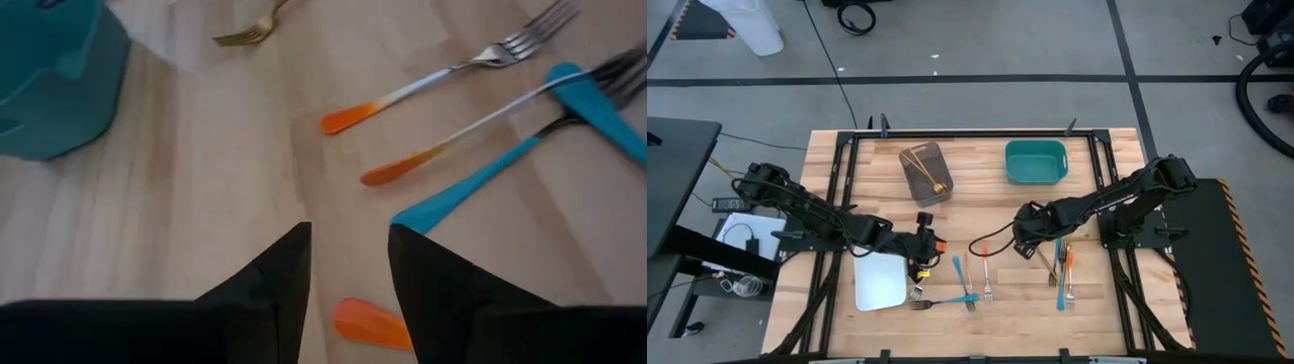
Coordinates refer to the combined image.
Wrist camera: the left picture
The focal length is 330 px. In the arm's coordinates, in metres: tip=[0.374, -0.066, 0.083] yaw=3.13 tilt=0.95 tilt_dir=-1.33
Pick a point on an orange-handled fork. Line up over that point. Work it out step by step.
Orange-handled fork: pixel (370, 325)
Where the gripper would land: (397, 298)
Offset right in the picture ~ -0.016 m
Offset up in the picture ~ -0.013 m
Picture right, in the arm's axes = (cos(yaw), sin(yaw)) = (cos(3.13), sin(3.13)) = (-1.000, 0.012)
Picture up, in the arm's axes = (-sin(yaw), cos(yaw)) = (-0.012, -1.000)
Move = offset right * picture right + offset up * picture up = -0.016 * (-1.000, 0.012) + (-0.013) * (-0.012, -1.000) = (0.016, 0.013) m
Target = tip + move = (0.374, -0.066) + (0.016, 0.013) = (0.390, -0.053) m
Length of the move = sqrt(0.016**2 + 0.013**2) = 0.021 m
Lined up to begin with (within 0.02 m)? 0.021 >= 0.02, so no
